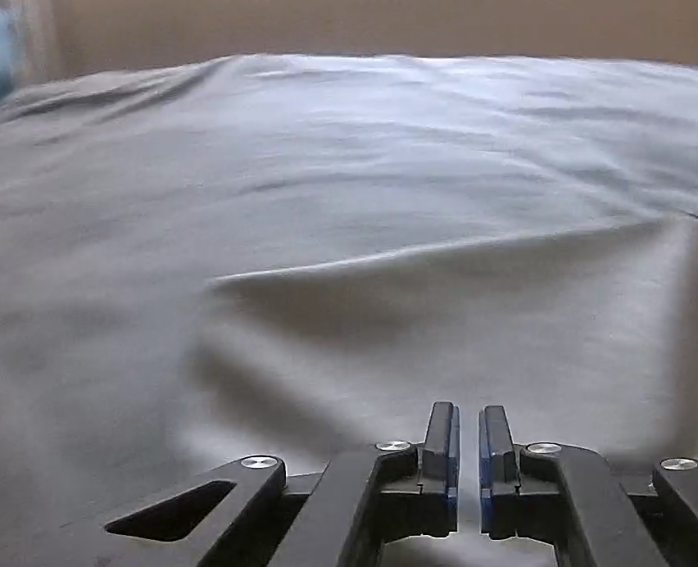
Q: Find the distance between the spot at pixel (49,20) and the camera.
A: 1172 millimeters.
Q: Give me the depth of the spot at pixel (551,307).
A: 277 millimeters.
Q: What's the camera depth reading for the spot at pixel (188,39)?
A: 1407 millimeters.
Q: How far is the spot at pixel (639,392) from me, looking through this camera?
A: 232 millimeters.
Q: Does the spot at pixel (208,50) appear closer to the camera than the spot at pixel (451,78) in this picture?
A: No.
